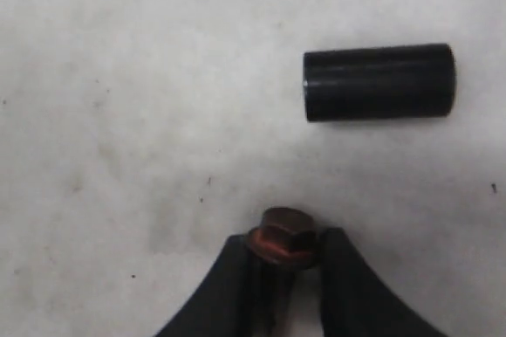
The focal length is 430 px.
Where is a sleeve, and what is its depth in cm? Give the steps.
Position in the image: (379, 81)
Opposite edges: (303, 85), (455, 79)
Size in the image = sqrt((455 - 303)**2 + (85 - 79)**2) = 152 px
Physical size ~ 3.5 cm
Distance = focal length * physical size / size in the image = 430 * 3.5 / 152 = 9.9 cm
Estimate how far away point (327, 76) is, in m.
0.101
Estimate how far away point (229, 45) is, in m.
0.115
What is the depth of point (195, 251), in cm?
12.5
